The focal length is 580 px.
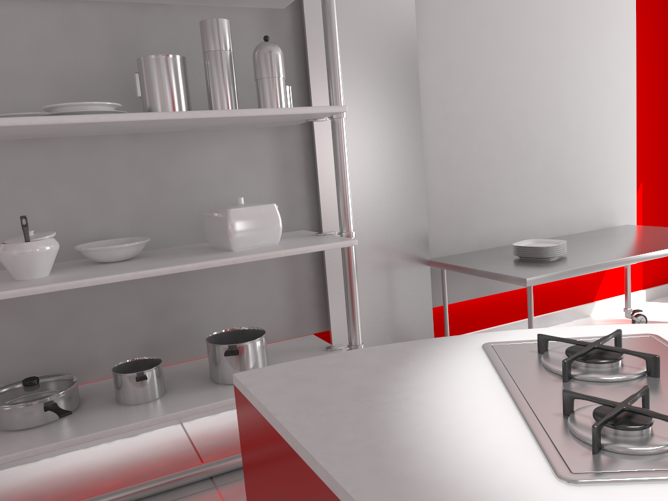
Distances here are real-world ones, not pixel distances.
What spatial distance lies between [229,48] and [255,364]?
1182 mm

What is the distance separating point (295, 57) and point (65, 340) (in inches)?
62.6

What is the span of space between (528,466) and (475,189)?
2.70 metres

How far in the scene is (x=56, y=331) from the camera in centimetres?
234

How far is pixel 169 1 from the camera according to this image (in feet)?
7.65

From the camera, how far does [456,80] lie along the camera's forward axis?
121 inches

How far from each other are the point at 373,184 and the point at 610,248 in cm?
125

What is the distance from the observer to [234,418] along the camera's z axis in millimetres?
2901

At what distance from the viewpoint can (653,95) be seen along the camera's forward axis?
165 inches

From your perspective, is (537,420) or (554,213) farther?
(554,213)

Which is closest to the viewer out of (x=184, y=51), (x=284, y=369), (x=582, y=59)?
(x=284, y=369)

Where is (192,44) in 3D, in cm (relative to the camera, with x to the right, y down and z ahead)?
(-60, -88, 247)

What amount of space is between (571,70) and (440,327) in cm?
172

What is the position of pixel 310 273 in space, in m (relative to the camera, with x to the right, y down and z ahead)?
(-0.11, 0.11, 2.82)

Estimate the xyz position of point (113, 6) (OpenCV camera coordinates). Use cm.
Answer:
(-88, -98, 232)

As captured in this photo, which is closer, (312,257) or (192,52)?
(192,52)

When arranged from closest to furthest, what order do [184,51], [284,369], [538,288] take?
[284,369], [184,51], [538,288]

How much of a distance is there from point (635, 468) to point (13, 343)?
7.58 ft

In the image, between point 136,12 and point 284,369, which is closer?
point 284,369

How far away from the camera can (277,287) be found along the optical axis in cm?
275

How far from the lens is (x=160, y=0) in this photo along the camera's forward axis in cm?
230

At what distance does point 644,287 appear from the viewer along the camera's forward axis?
4374mm

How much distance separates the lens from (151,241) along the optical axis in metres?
2.47
